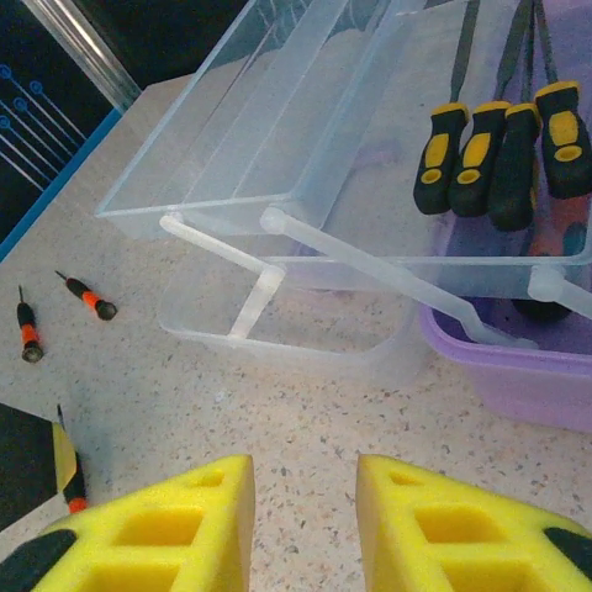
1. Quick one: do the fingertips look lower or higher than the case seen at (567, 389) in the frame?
In the frame, the fingertips appear lower than the case seen at (567, 389).
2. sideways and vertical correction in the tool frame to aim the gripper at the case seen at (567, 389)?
The gripper should go 89 mm right and 25 mm down.
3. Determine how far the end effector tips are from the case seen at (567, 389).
Looks like 111 mm.
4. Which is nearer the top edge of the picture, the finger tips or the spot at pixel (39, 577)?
The finger tips are nearer the top of the picture than the spot at pixel (39, 577).
